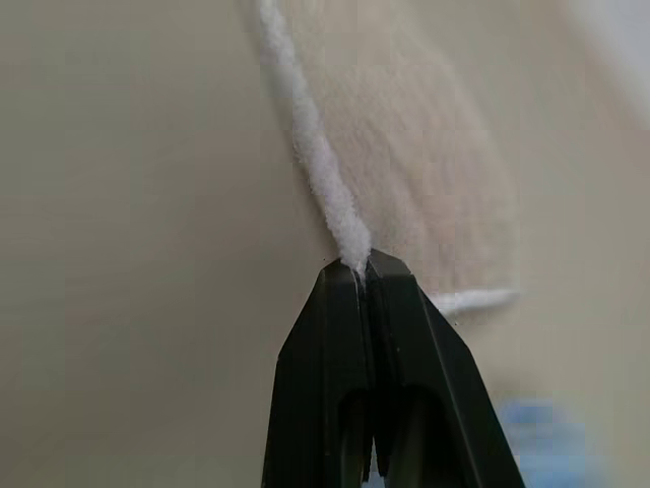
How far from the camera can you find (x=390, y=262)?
8.4 centimetres

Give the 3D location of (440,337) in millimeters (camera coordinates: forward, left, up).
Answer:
(64, -19, -15)

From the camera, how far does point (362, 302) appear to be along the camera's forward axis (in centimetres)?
7.6

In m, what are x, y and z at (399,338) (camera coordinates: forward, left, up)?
(0.062, -0.012, -0.015)

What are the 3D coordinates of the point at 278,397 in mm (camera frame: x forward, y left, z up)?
(59, 6, -23)

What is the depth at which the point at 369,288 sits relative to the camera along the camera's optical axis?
0.252 ft

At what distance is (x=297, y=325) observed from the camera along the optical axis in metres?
0.069

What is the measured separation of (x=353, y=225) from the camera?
10.6cm

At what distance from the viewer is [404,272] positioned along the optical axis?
77mm

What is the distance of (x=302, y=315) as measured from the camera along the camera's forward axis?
7.2 cm

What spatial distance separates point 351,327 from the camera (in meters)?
0.066

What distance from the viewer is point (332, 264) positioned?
8.7 centimetres
